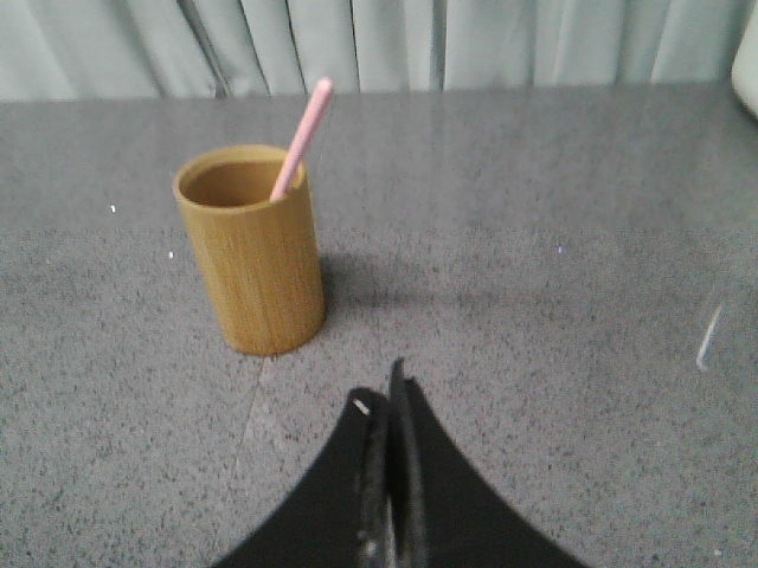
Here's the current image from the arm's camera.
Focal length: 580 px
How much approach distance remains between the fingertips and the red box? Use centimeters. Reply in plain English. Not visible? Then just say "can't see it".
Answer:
can't see it
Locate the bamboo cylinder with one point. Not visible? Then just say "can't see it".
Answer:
[250, 247]
